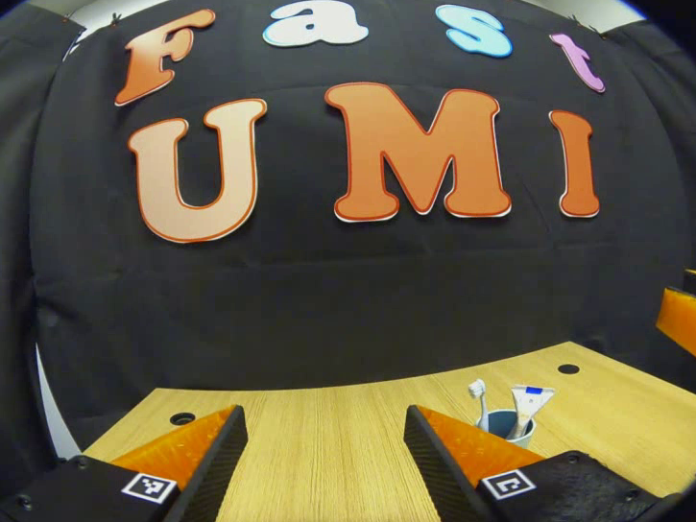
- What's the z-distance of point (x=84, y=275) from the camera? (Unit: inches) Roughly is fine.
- It's about 17 in away.
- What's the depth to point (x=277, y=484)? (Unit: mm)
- Estimated at 248 mm.
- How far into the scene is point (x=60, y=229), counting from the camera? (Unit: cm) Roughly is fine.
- I'd estimate 42 cm.
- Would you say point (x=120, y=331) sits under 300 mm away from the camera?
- no
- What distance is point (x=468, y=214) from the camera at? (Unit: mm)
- Roughly 488 mm from the viewpoint.
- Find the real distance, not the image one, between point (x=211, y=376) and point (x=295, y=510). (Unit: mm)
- ~368 mm
